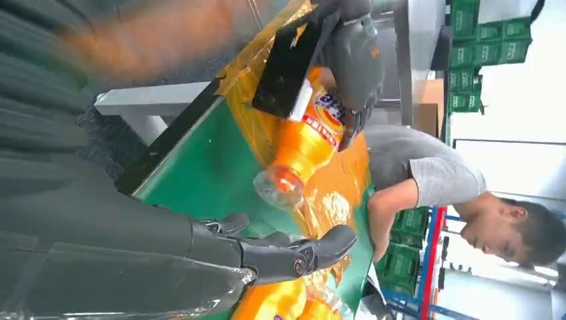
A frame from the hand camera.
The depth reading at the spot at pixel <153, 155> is 10.4 inches.
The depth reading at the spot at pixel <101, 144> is 34.0 inches.
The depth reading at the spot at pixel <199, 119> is 11.3 inches.
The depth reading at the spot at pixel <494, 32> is 107.2 inches.
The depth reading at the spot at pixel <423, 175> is 31.0 inches.
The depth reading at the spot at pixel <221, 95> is 12.1 inches.
